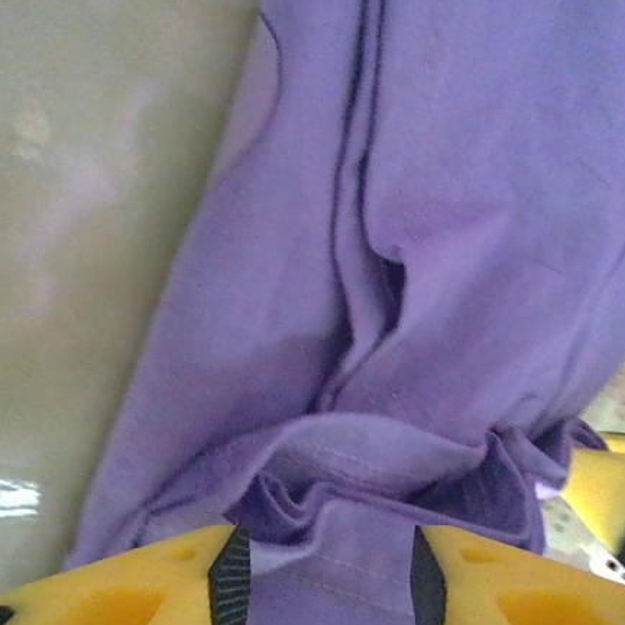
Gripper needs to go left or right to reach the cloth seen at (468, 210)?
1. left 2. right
2. right
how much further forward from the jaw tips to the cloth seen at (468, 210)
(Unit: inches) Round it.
3in
